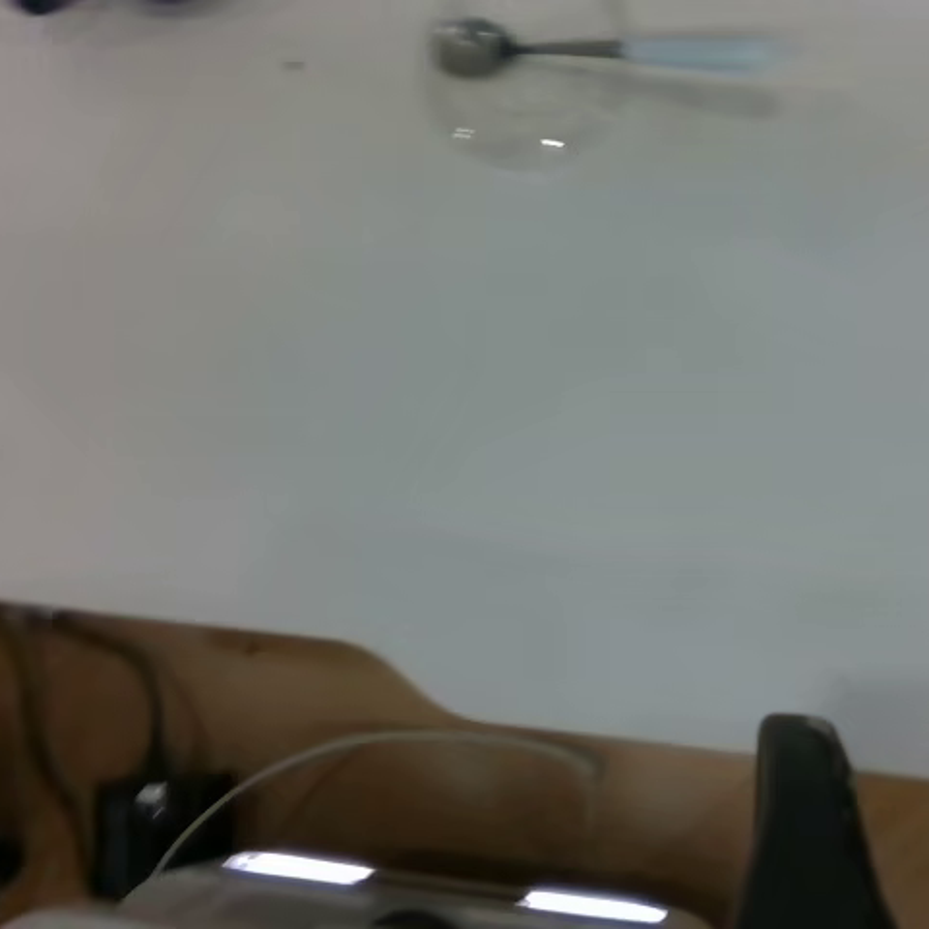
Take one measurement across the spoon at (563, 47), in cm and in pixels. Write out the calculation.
Actual size ~ 14.5 cm
Opposite edges: (432, 47), (777, 47)
Size in pixels = 777 - 432 = 345 px
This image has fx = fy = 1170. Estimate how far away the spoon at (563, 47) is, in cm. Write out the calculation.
Depth = focal length * actual size / size in pixels = 1170 * 14.5 / 345 = 49.2 cm
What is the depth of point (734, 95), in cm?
48.6
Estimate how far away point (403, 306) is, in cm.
49.3
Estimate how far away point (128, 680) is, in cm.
48.7
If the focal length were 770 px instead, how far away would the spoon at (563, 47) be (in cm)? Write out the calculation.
Depth = focal length * actual size / size in pixels = 770 * 14.5 / 345 = 32.4 cm
